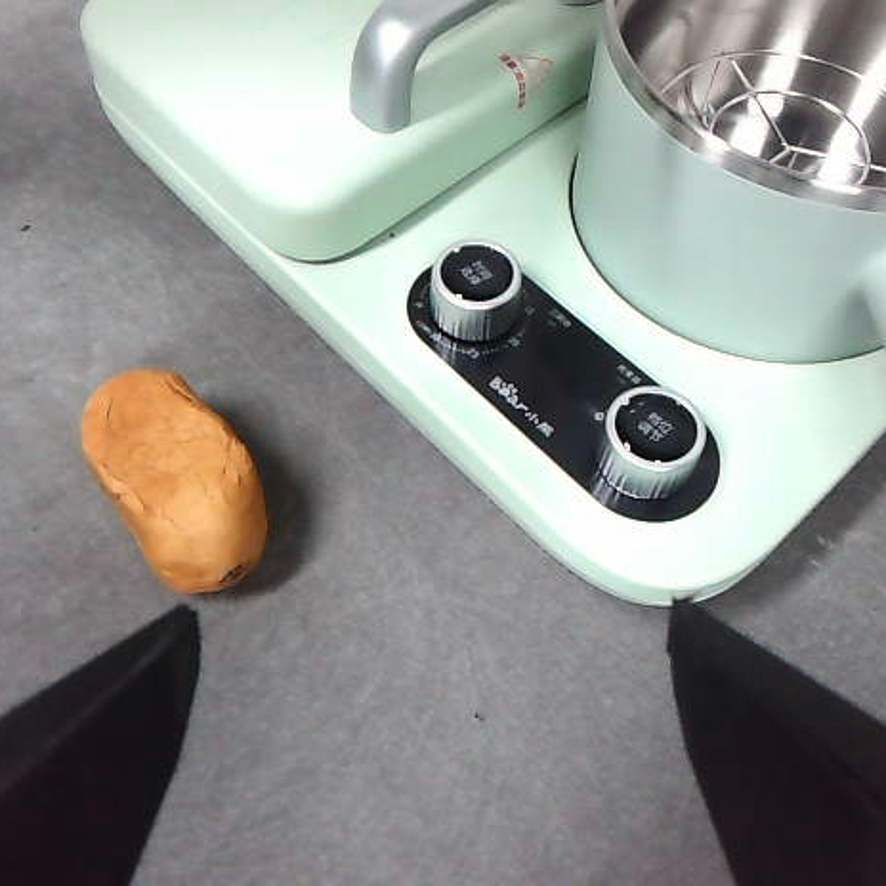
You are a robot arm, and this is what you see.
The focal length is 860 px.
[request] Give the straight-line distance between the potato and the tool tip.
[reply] 8 inches.
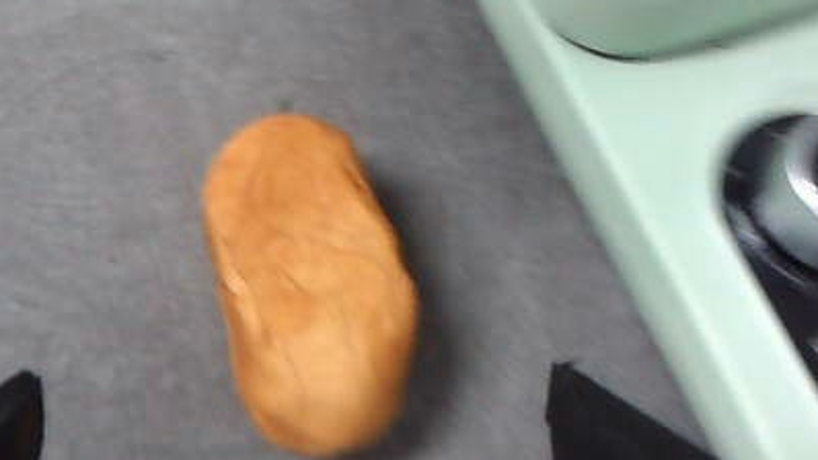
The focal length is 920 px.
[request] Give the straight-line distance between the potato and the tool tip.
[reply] 4 inches.
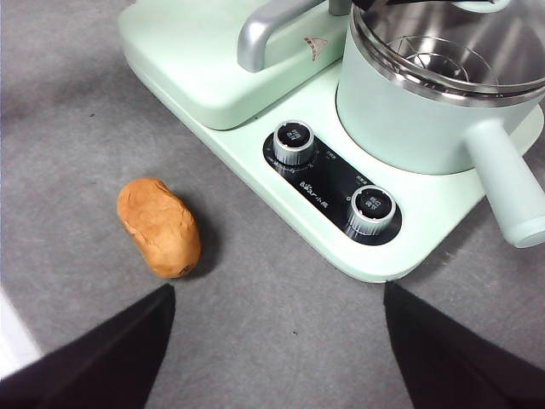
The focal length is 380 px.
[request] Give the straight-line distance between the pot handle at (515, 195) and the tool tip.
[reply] 7 inches.
